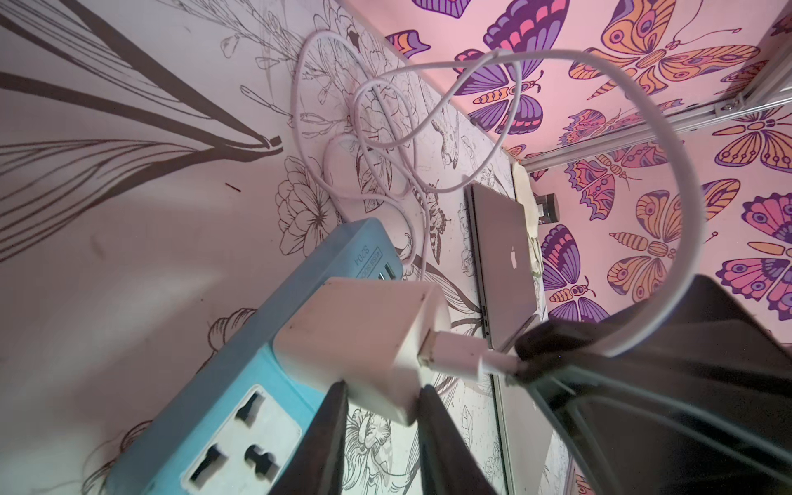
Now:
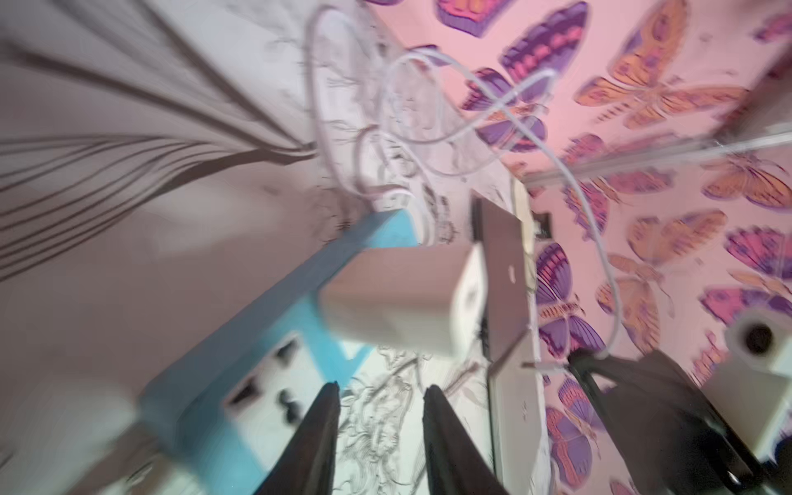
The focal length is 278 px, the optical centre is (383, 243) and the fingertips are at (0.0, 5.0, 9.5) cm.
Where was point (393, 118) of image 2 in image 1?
[369, 108]
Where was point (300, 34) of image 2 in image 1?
[260, 27]
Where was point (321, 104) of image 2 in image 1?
[286, 97]
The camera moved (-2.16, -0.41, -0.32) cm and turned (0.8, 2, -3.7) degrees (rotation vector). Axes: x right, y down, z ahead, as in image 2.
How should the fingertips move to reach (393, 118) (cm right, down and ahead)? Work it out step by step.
Match in image 1: (369, 108)
Lens distortion: small
Without the rotation = (369, 108) rotated by (-0.8, -2, 3.7) degrees = (368, 112)
Parallax in x = 368 - 393 = -25 px
Pixels from centre = 368 - 383 = -15 px
Depth = (focal length · move right - pixels from centre · move ahead) / parallax = (278 · (-2.16) - (-15) · (-0.32)) / (-25) = (-600.48 - 4.8) / (-25) = -605.28 / (-25) = 24.2 cm
Right of the camera ≈ 0.9 cm
Down from the camera ≈ -10.2 cm
From the fingertips = (right, down, depth) - fingertips = (0.9, -10.2, 24.2) - (0.0, 5.0, 9.5) = (0.9, -15.2, 14.7) cm
Would closing now pinch that exact spot? no
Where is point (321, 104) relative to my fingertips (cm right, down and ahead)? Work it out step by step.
Match in image 1: (286, 97)
Lens distortion: small
Without the rotation = (286, 97) rotated by (-0.8, -2, 3.7) degrees = (285, 94)
Parallax in x = 285 - 321 = -36 px
Pixels from centre = 285 - 383 = -98 px
Depth = (focal length · move right - pixels from centre · move ahead) / parallax = (278 · (-2.16) - (-98) · (-0.32)) / (-36) = (-600.48 - 31.36) / (-36) = -631.84 / (-36) = 17.6 cm
Right of the camera ≈ -3.9 cm
Down from the camera ≈ -8.2 cm
From the fingertips = (right, down, depth) - fingertips = (-3.9, -8.2, 17.6) - (0.0, 5.0, 9.5) = (-3.9, -13.2, 8.1) cm
Would closing now pinch that exact spot? no
